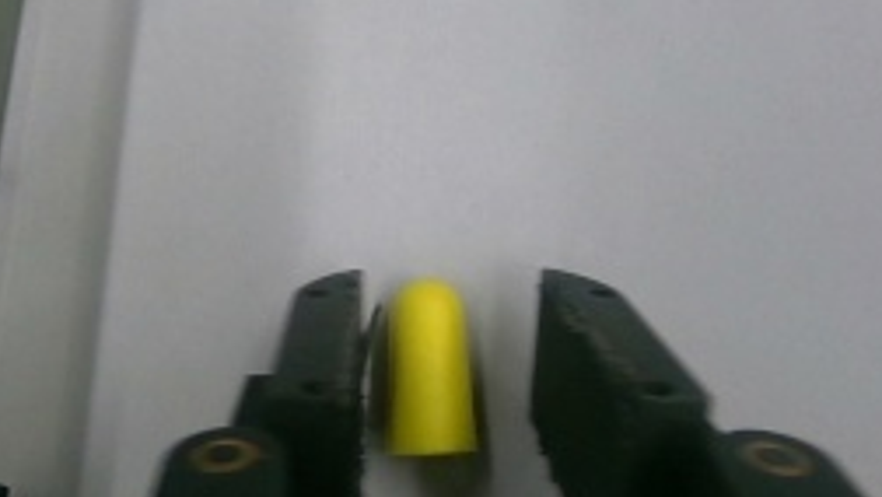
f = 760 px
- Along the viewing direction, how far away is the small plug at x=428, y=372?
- 103 mm
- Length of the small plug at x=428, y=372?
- 25 mm
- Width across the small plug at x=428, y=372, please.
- 11 mm
